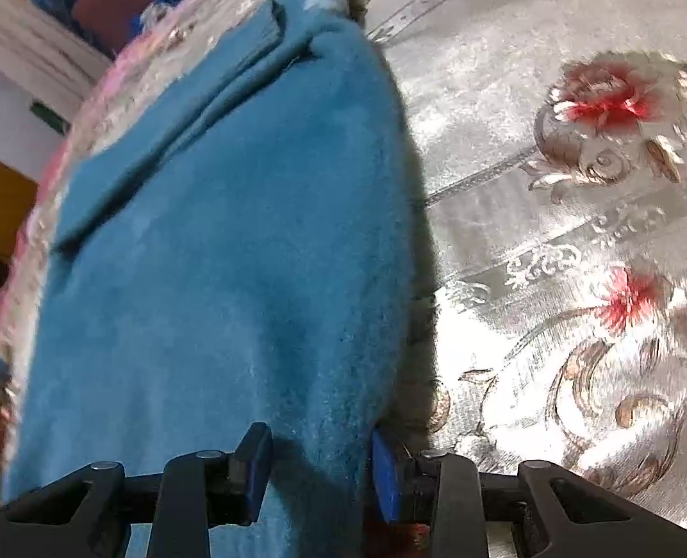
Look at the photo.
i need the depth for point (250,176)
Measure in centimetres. 28.6 cm
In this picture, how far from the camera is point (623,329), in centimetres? 13.2 cm
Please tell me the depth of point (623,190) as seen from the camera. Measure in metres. 0.152 m
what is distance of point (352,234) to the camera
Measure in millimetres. 203 mm
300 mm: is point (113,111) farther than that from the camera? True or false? True
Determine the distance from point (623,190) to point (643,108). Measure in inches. 1.7 in
